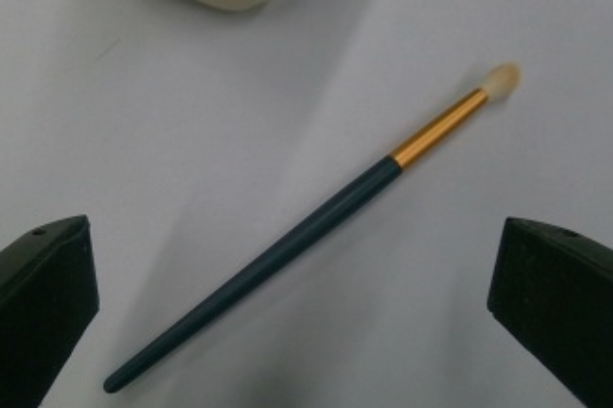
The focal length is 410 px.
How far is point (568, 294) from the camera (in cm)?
7.4
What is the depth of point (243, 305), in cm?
12.8
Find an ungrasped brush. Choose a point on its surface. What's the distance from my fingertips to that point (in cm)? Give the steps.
Where the fingertips would meet: at (286, 233), depth: about 11.2 cm
Ungrasped brush: at (303, 230), depth: about 12.5 cm
Forward = object depth - fingertip depth = 12.5 - 11.2 = 1.3 cm
Right of the fingertips: about 0.6 cm
Down from the fingertips: about -0.1 cm
Straight-line distance = sqrt(forward^2 + right^2 + down^2) = sqrt(1.3^2 + 0.6^2 + (-0.1)^2) = 1.4 cm
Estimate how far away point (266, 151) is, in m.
0.135
